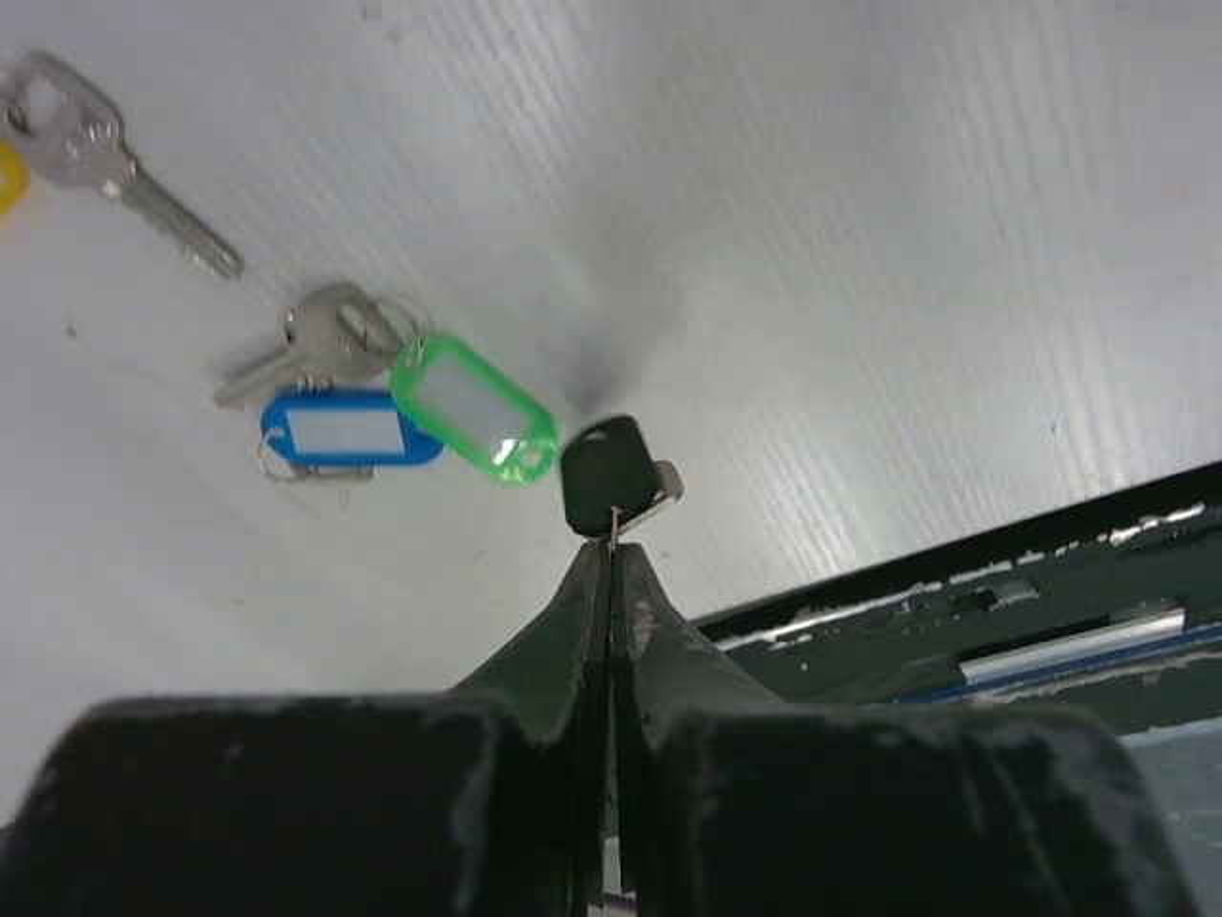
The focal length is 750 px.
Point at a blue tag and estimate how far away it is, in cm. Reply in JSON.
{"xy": [333, 428], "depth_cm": 19.8}
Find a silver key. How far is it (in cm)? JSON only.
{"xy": [73, 151], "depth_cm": 15.5}
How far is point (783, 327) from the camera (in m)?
0.18
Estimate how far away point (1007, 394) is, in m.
0.18
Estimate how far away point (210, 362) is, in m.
0.19
